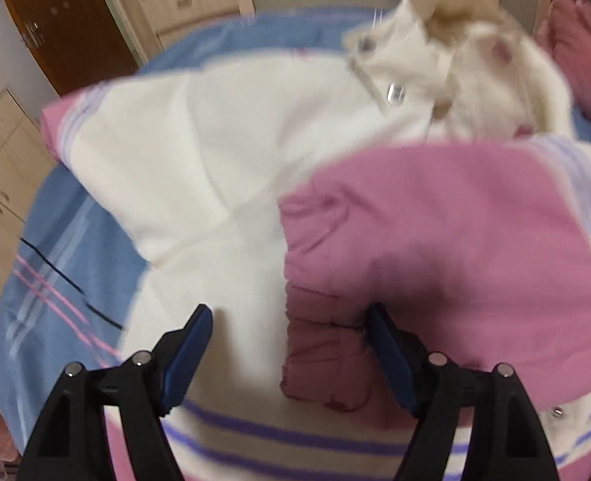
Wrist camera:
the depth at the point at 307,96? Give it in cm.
13.6cm
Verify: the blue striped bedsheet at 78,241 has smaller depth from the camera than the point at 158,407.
no
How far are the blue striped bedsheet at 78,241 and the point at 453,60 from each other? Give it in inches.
14.9in
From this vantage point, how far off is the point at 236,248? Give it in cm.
12.7cm
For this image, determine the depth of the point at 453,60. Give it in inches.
5.1in
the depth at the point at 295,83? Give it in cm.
13.6cm
